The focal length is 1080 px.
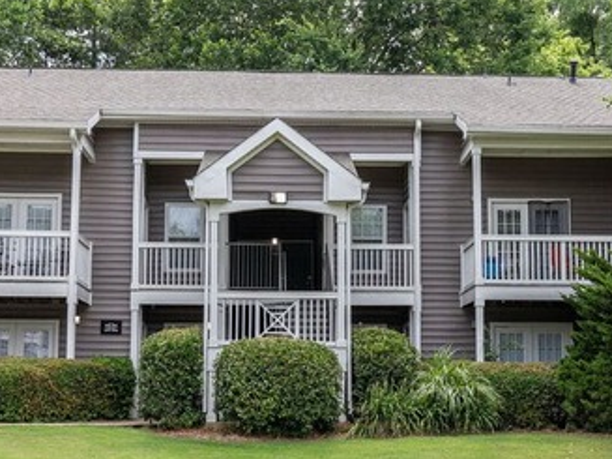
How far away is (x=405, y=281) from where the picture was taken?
67.0ft

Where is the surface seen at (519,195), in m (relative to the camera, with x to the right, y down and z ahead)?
(4.30, -0.68, 21.92)

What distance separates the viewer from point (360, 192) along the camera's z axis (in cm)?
1818

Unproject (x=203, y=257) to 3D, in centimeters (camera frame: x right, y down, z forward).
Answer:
(-193, 53, 2033)

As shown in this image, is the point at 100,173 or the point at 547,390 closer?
the point at 547,390

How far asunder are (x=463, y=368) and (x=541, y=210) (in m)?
5.71

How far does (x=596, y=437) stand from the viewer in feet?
53.4

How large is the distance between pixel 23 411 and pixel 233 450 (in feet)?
15.0

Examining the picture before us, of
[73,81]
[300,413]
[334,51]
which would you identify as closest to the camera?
[300,413]

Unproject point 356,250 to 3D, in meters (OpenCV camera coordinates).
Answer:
(0.95, 0.39, 20.43)

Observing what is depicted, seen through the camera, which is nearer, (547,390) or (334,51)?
(547,390)

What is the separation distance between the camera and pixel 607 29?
141 feet

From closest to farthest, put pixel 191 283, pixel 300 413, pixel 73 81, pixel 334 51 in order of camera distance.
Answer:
1. pixel 300 413
2. pixel 191 283
3. pixel 73 81
4. pixel 334 51

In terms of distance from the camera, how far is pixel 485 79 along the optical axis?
25825mm

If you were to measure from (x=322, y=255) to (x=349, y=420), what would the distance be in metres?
4.71

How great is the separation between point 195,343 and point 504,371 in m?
5.02

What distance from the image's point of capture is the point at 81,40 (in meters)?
40.3

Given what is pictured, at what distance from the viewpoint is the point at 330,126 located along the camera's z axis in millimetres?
21354

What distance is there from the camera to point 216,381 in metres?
16.6

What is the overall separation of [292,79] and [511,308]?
7771mm

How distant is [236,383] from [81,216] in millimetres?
6528

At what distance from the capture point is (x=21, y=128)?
19844 mm

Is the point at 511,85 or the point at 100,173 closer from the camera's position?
the point at 100,173
